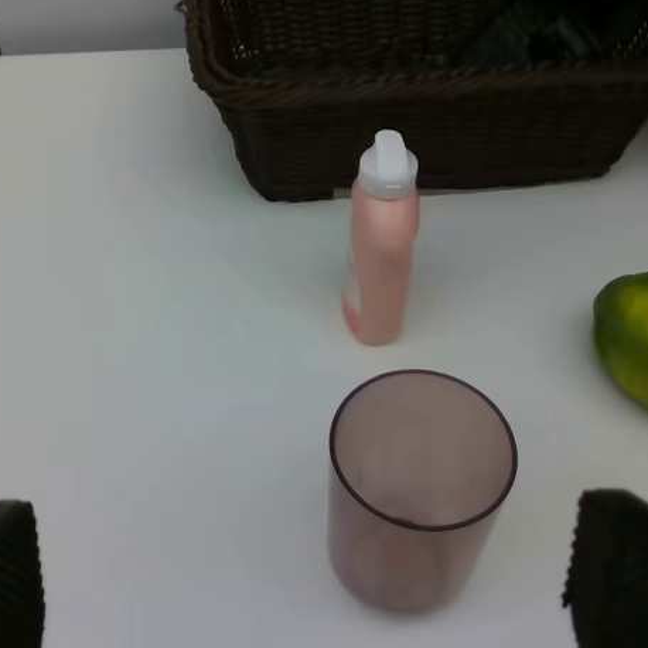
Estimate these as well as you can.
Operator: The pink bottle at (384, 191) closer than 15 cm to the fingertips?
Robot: no
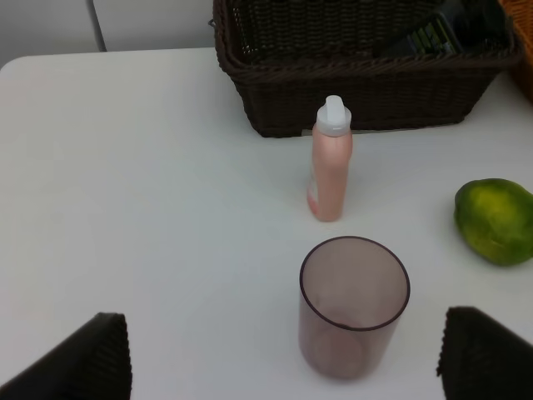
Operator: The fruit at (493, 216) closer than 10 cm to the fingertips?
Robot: no
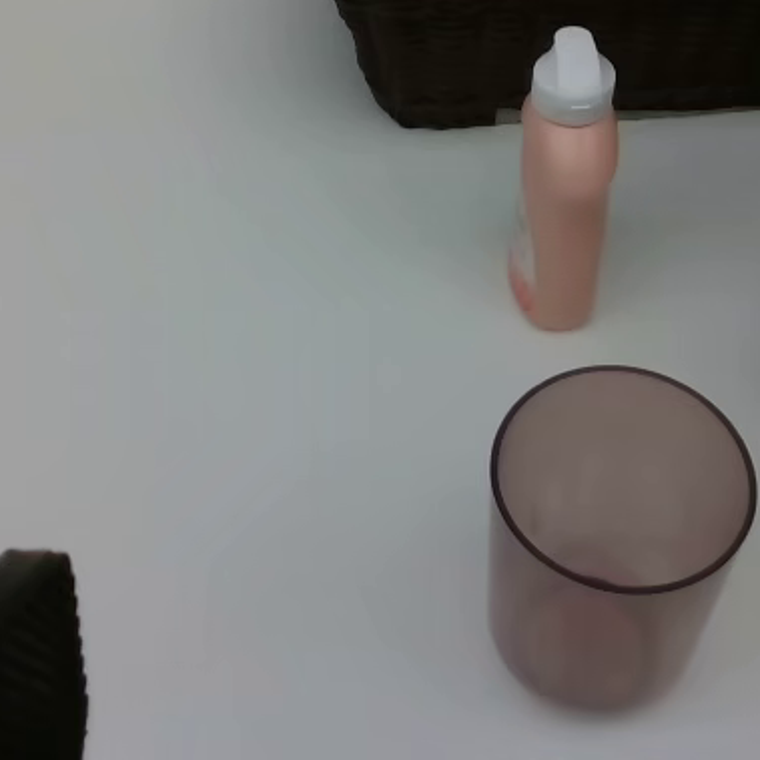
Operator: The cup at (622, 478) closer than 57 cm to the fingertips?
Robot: yes
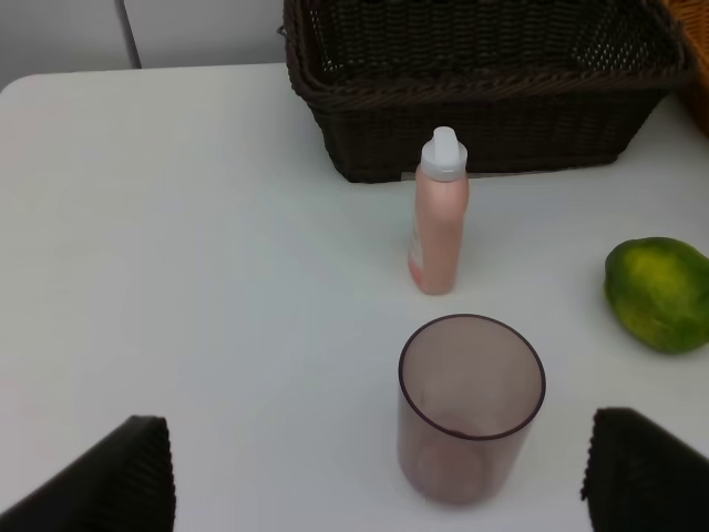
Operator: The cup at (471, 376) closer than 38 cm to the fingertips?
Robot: yes
